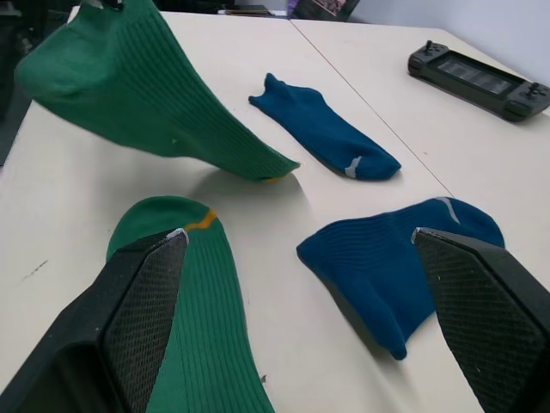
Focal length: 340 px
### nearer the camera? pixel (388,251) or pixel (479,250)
Pixel (479,250) is the nearer one.

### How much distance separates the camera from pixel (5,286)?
19.5 cm, roughly.

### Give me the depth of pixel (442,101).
It's about 48.5 cm away.

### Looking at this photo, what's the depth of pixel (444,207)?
The camera is 28.9 cm from pixel (444,207).

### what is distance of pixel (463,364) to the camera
7.8 cm, roughly.

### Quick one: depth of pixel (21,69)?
Its depth is about 18.4 cm.

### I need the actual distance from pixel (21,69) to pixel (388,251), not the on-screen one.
Close to 25.7 cm.

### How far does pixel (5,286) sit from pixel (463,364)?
Approximately 23.5 cm.

